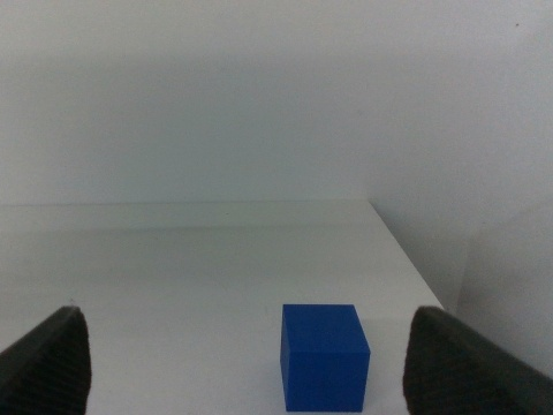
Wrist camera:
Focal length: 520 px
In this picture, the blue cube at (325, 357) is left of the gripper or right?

right

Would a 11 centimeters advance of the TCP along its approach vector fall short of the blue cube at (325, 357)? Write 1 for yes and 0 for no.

1

